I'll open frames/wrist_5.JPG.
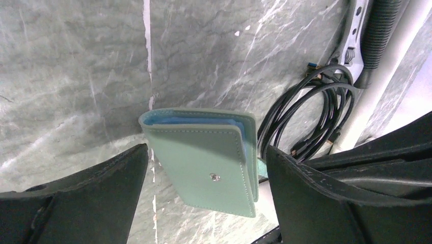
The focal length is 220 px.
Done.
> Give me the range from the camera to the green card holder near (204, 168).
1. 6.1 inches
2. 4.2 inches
1. 6.1 inches
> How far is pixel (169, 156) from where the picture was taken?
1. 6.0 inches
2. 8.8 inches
1. 6.0 inches
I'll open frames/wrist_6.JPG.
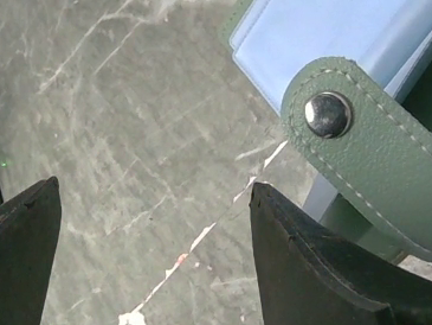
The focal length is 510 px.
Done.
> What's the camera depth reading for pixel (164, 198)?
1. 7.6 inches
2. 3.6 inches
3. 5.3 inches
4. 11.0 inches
4. 11.0 inches
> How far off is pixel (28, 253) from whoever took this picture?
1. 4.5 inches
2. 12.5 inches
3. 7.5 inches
1. 4.5 inches
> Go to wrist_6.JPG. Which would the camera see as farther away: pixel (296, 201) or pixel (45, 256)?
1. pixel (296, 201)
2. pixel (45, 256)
1. pixel (296, 201)
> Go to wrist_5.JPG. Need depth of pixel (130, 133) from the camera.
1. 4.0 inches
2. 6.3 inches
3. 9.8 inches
2. 6.3 inches
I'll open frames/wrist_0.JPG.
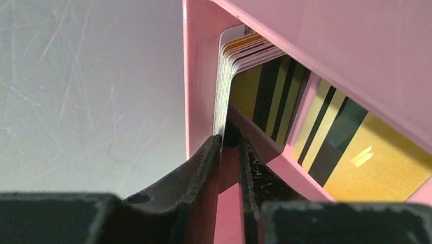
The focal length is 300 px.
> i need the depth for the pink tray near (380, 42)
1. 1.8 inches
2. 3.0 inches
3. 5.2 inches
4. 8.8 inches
2. 3.0 inches
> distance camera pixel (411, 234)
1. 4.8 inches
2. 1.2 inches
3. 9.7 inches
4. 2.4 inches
2. 1.2 inches
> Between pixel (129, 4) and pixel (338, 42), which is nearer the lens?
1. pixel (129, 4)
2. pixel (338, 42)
2. pixel (338, 42)
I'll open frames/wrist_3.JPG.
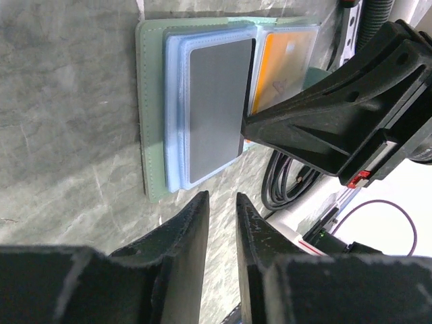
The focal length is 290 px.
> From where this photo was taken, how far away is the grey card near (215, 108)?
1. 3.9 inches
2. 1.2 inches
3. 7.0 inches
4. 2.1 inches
3. 7.0 inches
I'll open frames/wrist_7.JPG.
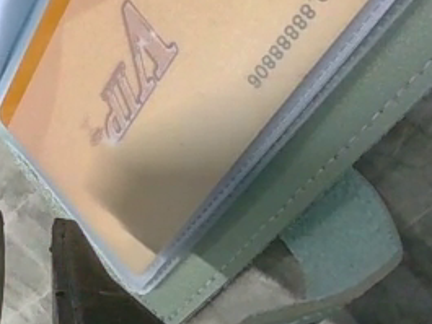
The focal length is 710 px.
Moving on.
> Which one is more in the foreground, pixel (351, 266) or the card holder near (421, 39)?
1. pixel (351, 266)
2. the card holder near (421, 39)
2. the card holder near (421, 39)
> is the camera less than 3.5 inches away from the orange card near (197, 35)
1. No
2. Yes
1. No
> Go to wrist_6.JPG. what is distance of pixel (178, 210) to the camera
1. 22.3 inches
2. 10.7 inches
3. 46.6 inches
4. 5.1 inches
2. 10.7 inches
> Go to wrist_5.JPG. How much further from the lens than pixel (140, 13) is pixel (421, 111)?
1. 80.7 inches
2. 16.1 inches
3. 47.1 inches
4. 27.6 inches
2. 16.1 inches
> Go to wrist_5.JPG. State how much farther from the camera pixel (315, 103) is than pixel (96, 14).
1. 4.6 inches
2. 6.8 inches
2. 6.8 inches
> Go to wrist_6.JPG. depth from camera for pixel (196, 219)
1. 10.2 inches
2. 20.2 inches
1. 10.2 inches
